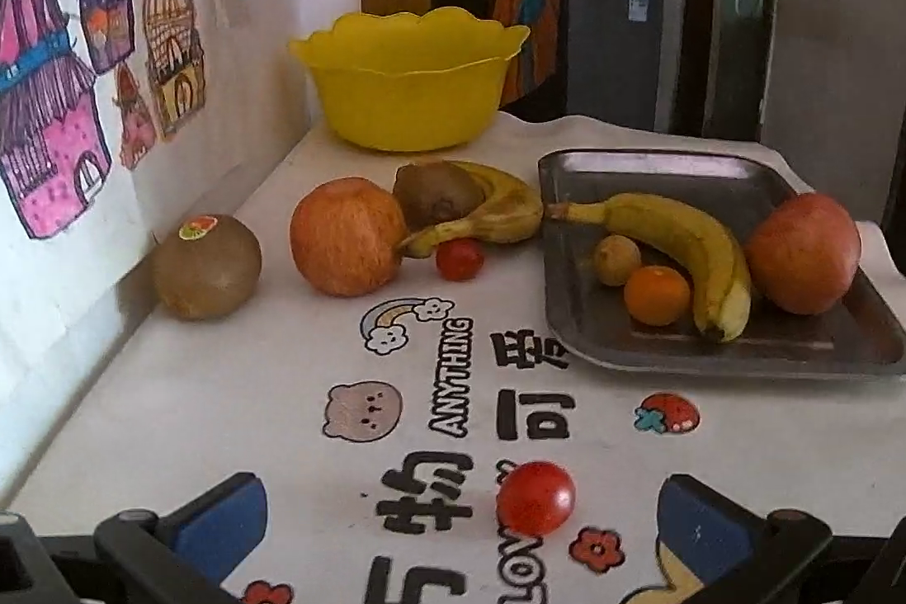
Input: Would a 1 inch slot accommodate the apple widthwise? Return a boolean.
Output: False
Input: Who is nearer to the camera, the kiwi or the yellow bowl? Use a full sentence.
Output: From the camera's viewpoint, the closer of the kiwi and the yellow bowl is the kiwi.
Input: Edge to edge, how wide is the cherry tomato? Roughly is fine. Use a full sentence.
Output: The physical width of the cherry tomato comes out to 1 inch.
Input: Checking: how far is the spotted banana @ column 499, row 213 from the metal tray @ column 854, row 341? Roughly is fine. Use a full sentence.
Output: The straight-line distance between the spotted banana and the metal tray is 8 inches.
